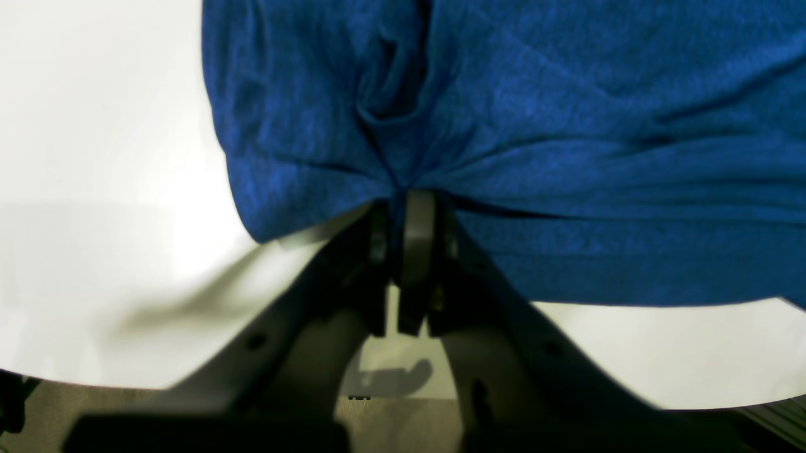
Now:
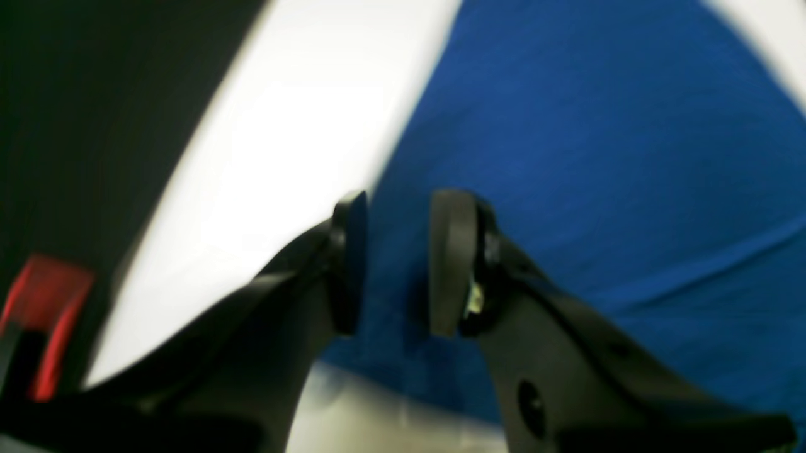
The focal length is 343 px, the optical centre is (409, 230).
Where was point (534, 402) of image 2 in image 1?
on the gripper
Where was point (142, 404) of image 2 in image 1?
on the gripper
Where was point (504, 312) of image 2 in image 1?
on the gripper
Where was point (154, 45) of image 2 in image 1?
out of view
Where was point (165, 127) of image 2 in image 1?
out of view
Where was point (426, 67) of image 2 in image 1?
out of view
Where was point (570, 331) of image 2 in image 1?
on the gripper
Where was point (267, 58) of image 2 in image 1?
out of view
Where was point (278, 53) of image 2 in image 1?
out of view
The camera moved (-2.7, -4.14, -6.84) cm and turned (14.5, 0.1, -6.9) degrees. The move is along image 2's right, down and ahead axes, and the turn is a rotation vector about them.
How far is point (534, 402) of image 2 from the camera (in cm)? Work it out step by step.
In image 1: it moves with the camera, so can't triangulate
Estimated depth ≈ 7.6 cm
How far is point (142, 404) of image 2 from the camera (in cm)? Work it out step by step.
In image 1: it moves with the camera, so can't triangulate
Estimated depth ≈ 4.5 cm
